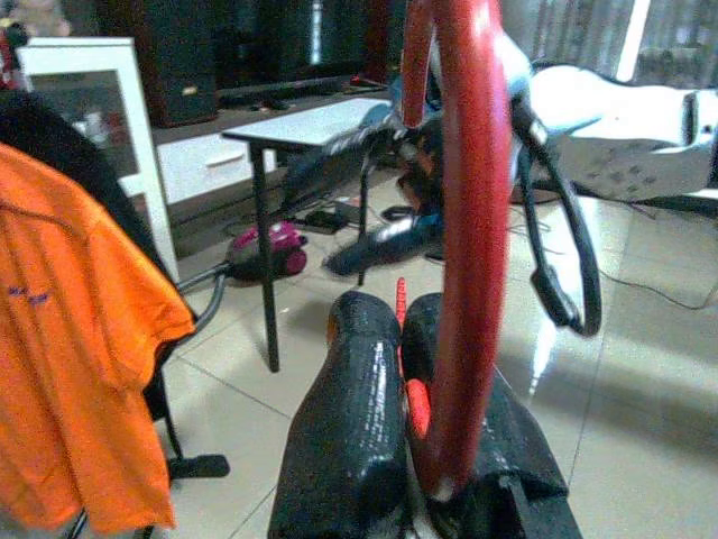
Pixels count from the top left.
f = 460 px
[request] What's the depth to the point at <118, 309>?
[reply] around 0.60 m
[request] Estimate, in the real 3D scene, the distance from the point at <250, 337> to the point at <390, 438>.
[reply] around 1.32 m
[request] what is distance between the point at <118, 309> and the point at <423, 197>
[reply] around 0.52 m
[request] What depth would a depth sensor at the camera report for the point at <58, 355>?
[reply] around 0.63 m
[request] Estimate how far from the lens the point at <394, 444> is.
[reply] around 0.06 m
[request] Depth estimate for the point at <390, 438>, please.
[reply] around 0.06 m
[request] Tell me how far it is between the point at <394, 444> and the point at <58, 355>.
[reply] around 0.71 m
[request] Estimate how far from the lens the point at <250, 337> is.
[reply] around 1.33 m
